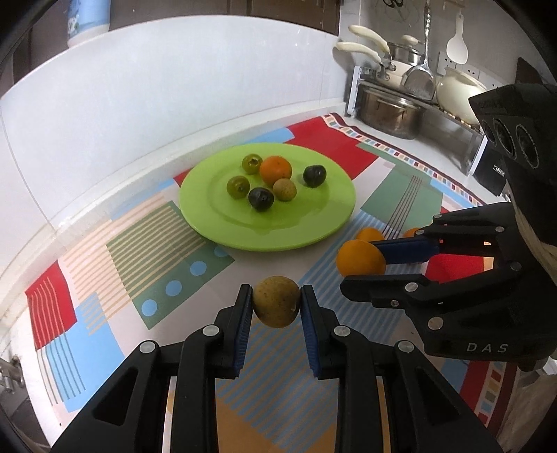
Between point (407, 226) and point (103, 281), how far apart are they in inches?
14.62

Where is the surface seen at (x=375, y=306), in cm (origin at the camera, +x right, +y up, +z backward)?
(5.6, -3.9, -10.7)

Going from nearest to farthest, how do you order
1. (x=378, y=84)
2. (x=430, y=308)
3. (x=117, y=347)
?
(x=430, y=308)
(x=117, y=347)
(x=378, y=84)

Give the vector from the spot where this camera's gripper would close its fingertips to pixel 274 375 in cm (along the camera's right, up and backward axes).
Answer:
(-0.1, -6.8, -0.4)

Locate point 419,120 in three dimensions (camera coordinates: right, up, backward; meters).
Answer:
(0.398, 0.324, -0.432)

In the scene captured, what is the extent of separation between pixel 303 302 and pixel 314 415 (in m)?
0.10

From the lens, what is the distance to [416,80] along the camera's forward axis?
0.34m

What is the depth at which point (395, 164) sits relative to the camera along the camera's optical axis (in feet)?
1.17

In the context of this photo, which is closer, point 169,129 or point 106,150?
point 106,150

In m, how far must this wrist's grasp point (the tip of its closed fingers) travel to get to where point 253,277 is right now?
0.06

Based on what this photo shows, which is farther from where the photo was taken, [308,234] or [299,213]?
[299,213]

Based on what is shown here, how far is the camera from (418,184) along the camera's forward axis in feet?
1.04

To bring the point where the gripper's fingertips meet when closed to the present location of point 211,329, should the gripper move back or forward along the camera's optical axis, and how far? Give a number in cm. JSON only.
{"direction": "back", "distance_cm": 5.3}

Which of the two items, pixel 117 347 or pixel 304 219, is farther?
pixel 304 219

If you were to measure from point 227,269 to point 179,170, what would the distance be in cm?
17.5

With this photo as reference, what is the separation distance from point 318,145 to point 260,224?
0.24 m

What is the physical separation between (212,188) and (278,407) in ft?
0.81

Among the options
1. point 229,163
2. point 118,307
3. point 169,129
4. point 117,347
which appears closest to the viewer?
point 117,347

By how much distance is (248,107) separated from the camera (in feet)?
1.05

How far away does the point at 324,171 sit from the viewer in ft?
0.87

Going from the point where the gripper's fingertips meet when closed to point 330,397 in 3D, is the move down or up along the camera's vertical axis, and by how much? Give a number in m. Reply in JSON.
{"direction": "down", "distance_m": 0.084}

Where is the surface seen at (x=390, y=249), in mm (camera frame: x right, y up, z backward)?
(80, -9, -134)

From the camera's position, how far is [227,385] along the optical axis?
0.13 m

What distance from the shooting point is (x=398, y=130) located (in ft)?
1.50

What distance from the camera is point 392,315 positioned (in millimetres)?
165

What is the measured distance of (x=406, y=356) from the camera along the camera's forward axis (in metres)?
0.06

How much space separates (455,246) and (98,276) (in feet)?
1.09
